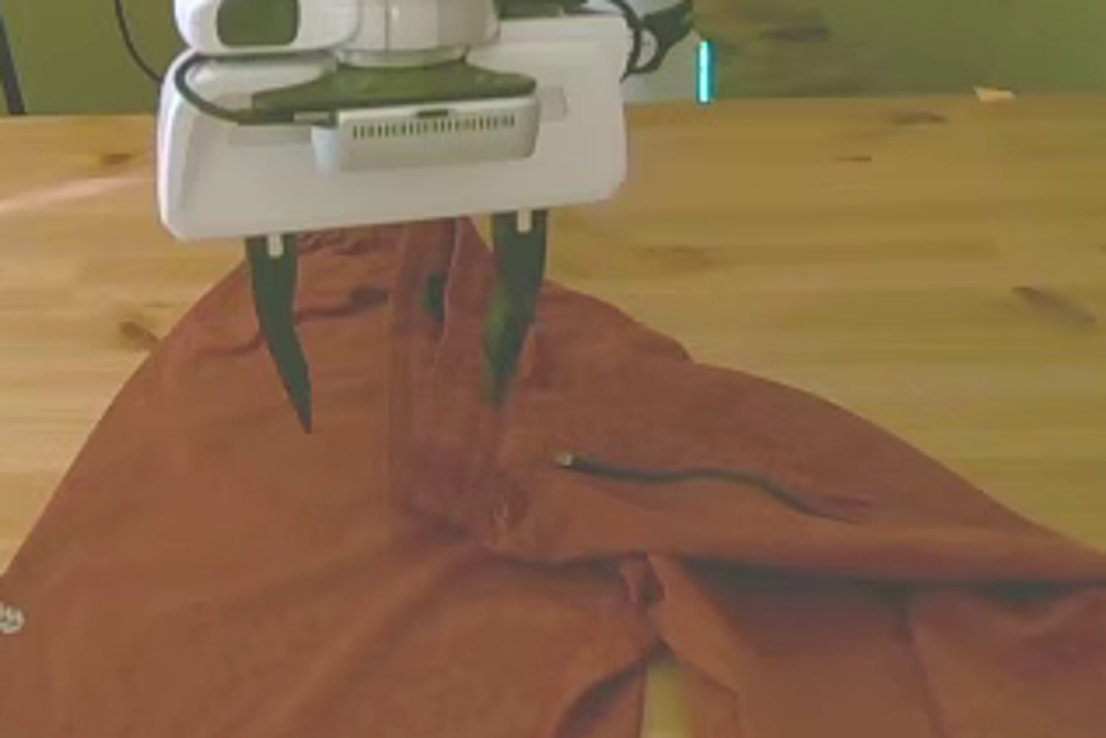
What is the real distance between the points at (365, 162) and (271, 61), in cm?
6.1
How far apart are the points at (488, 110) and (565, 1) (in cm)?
5.6
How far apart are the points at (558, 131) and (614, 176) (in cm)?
3.4
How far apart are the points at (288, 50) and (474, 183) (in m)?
0.10
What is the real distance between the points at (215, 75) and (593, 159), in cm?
16.5
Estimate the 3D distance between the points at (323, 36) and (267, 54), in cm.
2.4
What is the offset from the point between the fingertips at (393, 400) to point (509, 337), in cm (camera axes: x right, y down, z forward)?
5.2, -3.0, -1.1
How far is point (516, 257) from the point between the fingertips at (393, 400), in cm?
8.9
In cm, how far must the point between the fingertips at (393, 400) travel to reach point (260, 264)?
9.7
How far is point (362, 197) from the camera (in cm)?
56.6
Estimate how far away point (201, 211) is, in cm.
55.3
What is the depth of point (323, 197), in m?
0.56
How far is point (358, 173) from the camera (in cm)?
56.2
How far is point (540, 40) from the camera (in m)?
0.56
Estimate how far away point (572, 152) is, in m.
0.58
